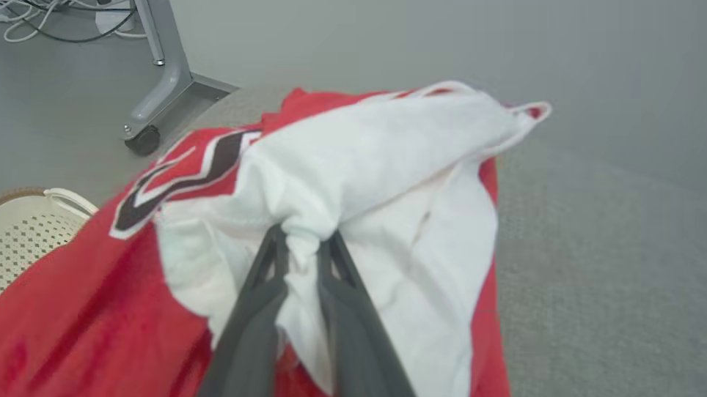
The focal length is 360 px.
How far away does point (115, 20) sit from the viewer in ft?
3.059

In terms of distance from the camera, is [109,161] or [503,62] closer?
[503,62]

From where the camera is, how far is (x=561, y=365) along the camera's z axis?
6.67 inches

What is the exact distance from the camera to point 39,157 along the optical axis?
66.4 centimetres

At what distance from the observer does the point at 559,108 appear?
1.675ft

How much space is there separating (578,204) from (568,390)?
4.71 inches

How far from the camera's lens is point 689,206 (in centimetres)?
25.3

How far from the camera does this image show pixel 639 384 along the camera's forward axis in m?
0.168

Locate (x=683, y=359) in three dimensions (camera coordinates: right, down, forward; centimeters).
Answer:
(15.7, 7.7, 17.8)

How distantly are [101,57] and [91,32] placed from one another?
13.1 centimetres

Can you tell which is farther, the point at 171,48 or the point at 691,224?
the point at 171,48

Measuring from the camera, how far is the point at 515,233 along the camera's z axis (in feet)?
0.708

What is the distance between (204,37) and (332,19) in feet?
0.879

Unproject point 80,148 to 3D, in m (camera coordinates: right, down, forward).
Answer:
(-0.568, -0.106, 0.683)

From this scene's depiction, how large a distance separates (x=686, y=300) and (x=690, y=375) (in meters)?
0.043

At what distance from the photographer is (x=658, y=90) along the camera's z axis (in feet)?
1.489

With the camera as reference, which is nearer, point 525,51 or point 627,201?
point 627,201

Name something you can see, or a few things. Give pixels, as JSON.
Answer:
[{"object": "limp garment", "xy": [64, 368]}]
